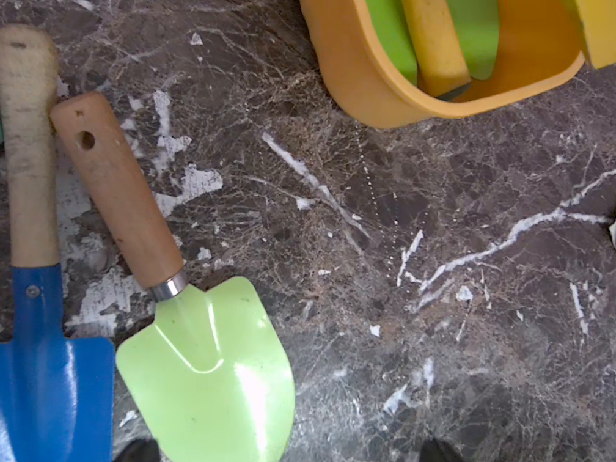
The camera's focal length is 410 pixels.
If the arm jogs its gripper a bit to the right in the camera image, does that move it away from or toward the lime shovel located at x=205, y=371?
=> away from
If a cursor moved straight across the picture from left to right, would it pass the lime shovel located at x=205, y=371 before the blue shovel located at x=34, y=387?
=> no
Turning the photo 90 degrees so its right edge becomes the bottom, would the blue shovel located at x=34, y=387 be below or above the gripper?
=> above
